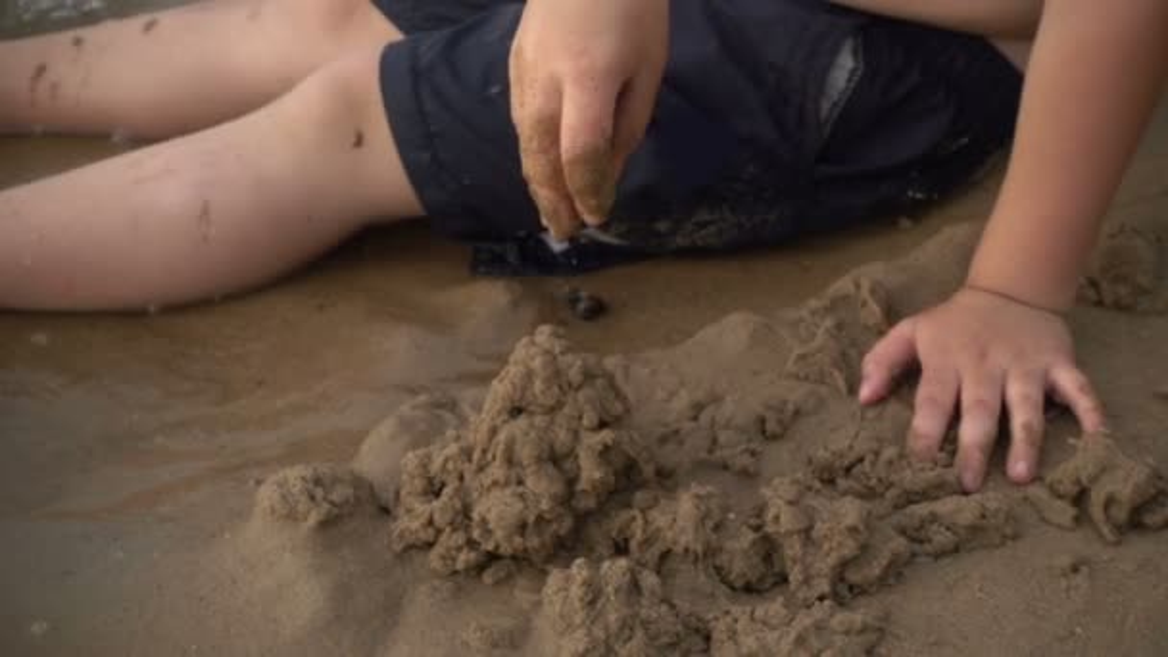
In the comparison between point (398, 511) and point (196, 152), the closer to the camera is point (398, 511).
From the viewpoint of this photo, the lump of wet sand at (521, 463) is one hundred twenty-three centimetres away.
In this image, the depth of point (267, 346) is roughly one hundred fifty-six centimetres.
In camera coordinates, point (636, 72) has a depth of one hundred twenty-nine centimetres.
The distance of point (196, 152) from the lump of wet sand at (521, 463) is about fifty-four centimetres.
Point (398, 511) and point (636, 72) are thirty centimetres apart.
